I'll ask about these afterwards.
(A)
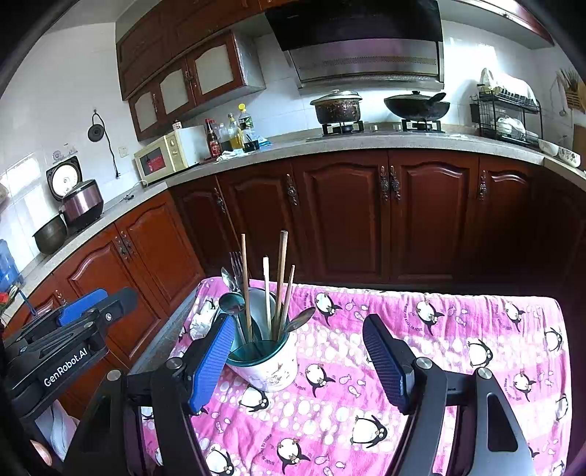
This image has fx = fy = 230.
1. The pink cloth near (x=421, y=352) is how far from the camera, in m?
about 0.320 metres
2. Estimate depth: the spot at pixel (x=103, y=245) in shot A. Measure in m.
about 0.791 metres
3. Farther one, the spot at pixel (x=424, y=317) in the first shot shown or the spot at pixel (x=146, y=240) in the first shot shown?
the spot at pixel (x=146, y=240) in the first shot shown
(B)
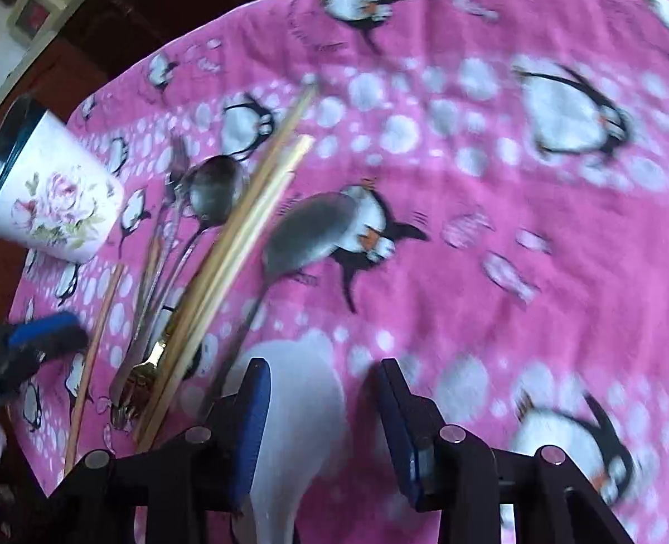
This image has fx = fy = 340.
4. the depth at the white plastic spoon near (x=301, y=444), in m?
about 0.119 metres
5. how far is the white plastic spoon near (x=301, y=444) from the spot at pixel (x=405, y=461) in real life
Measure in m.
about 0.057 metres
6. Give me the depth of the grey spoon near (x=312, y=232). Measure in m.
about 0.154 metres
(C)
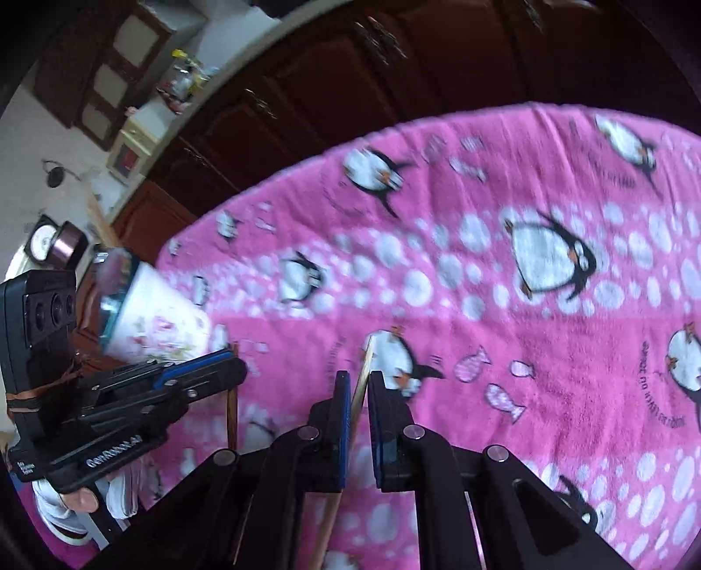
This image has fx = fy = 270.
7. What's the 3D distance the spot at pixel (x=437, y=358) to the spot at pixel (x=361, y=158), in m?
about 0.149 metres
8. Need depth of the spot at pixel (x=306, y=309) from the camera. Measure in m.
about 0.209 metres
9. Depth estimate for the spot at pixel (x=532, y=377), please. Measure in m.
about 0.110 metres
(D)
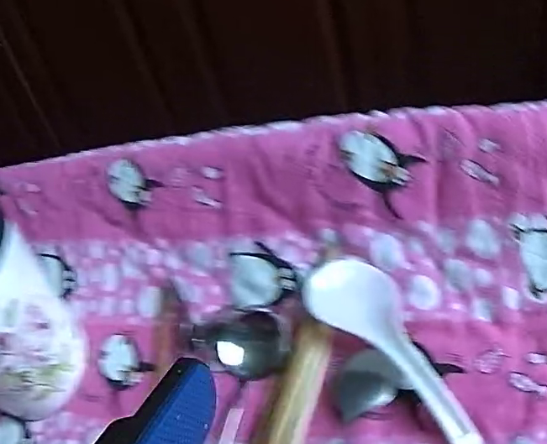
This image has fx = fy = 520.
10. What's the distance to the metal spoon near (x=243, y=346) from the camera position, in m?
about 0.308 metres
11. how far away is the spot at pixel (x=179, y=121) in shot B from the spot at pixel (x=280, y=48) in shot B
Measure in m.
about 0.112 metres
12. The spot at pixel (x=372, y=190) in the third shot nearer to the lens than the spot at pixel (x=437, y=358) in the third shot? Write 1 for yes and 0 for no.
0
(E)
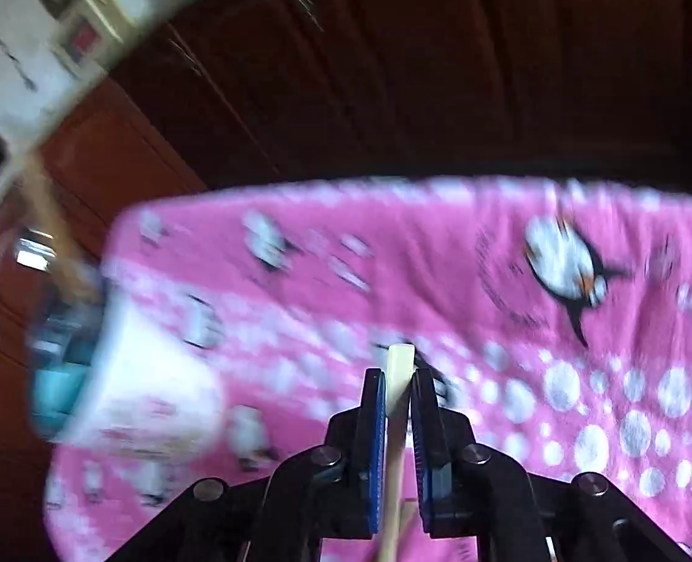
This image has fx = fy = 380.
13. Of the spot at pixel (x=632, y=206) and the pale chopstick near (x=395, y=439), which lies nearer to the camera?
the pale chopstick near (x=395, y=439)
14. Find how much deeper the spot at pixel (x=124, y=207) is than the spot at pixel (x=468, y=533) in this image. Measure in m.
about 1.028 metres
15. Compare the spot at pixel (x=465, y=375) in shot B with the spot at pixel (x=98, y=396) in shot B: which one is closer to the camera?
the spot at pixel (x=465, y=375) in shot B
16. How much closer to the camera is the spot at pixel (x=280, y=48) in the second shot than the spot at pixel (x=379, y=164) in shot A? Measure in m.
0.592 metres
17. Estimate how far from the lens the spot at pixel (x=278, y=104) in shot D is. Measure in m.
about 1.060 metres
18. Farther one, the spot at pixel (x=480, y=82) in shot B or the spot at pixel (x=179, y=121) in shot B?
the spot at pixel (x=179, y=121) in shot B
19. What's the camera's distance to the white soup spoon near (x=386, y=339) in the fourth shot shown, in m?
about 0.279 metres
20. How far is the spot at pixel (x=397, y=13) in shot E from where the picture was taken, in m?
about 0.599 metres
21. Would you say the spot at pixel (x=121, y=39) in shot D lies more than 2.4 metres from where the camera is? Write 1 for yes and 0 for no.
0
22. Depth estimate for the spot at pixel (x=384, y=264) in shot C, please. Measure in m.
about 0.183 metres
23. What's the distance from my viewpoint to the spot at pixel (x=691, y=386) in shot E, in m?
about 0.114 metres
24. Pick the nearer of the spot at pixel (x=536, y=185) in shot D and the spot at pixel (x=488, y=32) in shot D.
the spot at pixel (x=536, y=185) in shot D
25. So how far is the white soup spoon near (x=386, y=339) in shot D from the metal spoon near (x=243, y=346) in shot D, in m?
about 0.087 metres
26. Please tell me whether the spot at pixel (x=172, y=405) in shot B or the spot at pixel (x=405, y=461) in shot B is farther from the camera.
the spot at pixel (x=172, y=405) in shot B
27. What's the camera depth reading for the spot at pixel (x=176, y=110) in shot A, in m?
about 1.109 metres
